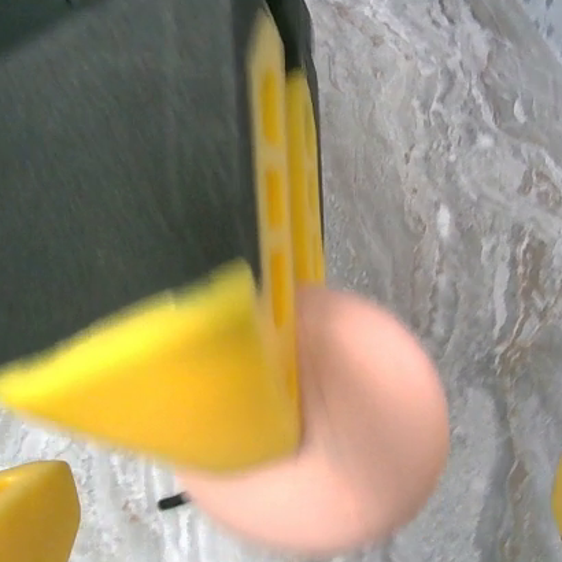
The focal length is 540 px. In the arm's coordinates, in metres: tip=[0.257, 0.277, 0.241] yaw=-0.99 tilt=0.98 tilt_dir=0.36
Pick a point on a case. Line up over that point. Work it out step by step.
Case: pixel (348, 429)
Where the gripper would land: (314, 481)
Offset right in the image ≈ 0.001 m
Offset up in the image ≈ 0.005 m
Image right, in the arm's axes = (cos(yaw), sin(yaw)) = (cos(-0.99), sin(-0.99)) = (0.549, -0.836)
Image up, in the arm's axes = (-sin(yaw), cos(yaw)) = (0.836, 0.549)
Move = offset right · image right + offset up · image up = 0.001 · (0.549, -0.836) + 0.005 · (0.836, 0.549) = (0.005, 0.002) m
New position = tip + move = (0.257, 0.277) + (0.005, 0.002) = (0.262, 0.279) m
Length of the move = √(0.005² + 0.002²) = 0.005 m
Lined up before the move (within 0.02 m)? 0.005 < 0.02, so yes
